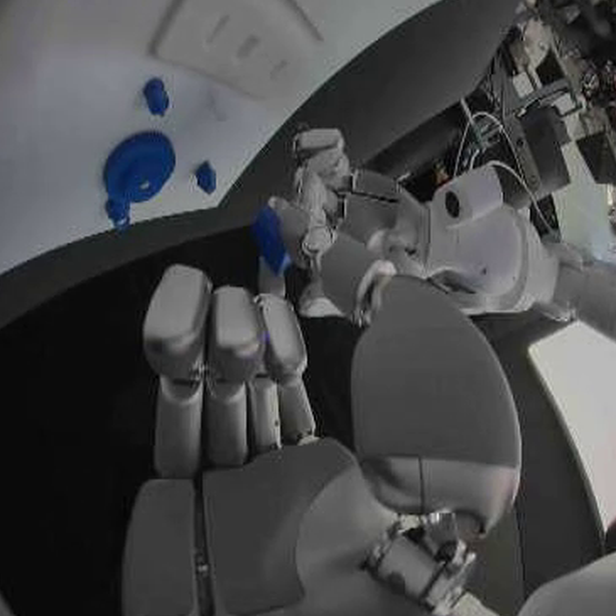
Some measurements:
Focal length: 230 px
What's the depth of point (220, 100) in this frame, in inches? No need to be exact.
6 inches.
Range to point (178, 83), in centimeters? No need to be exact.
11 centimeters.
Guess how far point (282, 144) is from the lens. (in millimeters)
285 millimeters.
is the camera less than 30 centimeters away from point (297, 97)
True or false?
True.
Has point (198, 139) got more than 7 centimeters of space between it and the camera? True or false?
True.
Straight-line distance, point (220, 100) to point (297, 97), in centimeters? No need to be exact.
9 centimeters.
